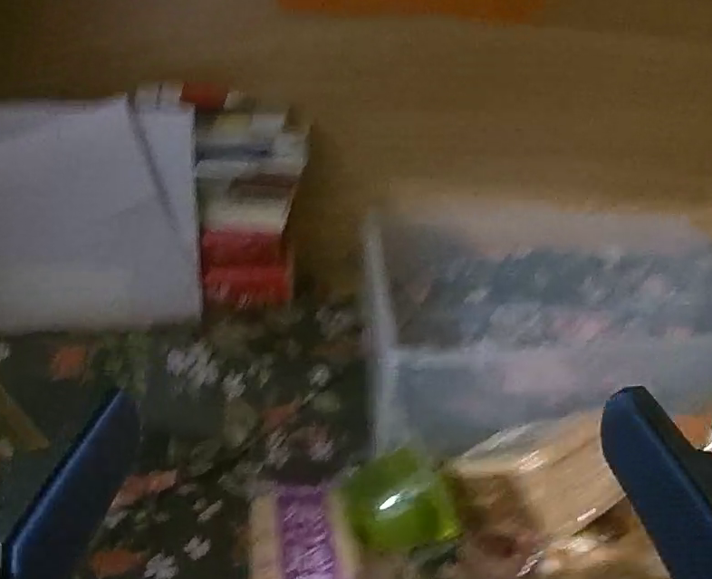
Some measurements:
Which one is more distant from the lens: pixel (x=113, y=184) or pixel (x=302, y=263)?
pixel (x=302, y=263)
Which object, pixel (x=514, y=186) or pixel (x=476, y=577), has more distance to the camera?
pixel (x=514, y=186)
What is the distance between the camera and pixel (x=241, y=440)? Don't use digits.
twelve inches
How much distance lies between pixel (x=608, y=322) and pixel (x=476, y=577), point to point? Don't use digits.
ten inches
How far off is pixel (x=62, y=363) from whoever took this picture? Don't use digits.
eleven inches
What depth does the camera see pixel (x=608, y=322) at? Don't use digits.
sixteen inches
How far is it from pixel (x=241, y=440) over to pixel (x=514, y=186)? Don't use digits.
twelve inches
